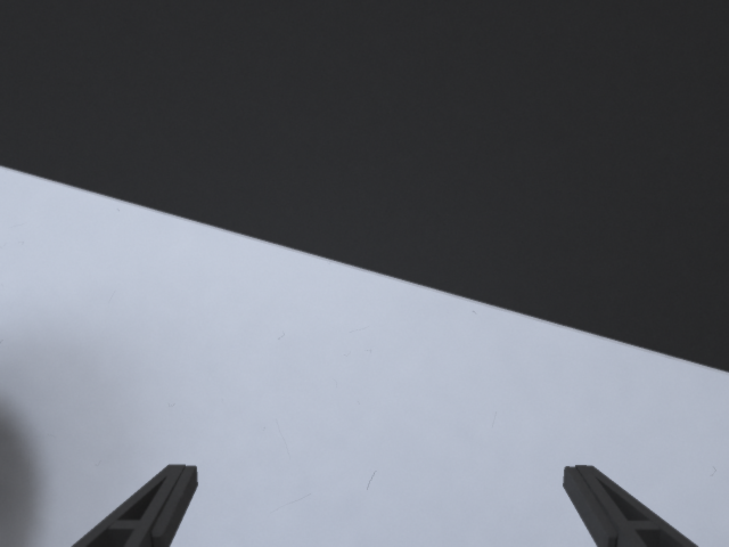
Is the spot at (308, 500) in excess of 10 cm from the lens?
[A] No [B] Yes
B
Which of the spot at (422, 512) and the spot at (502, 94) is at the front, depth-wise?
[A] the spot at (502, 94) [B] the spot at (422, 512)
B
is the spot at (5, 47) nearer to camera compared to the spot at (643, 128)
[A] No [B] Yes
A
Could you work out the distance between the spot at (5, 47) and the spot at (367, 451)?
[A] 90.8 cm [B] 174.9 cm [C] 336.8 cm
B
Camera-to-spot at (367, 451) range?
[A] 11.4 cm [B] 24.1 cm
B
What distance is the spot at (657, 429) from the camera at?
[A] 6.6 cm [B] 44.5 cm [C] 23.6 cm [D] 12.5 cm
C
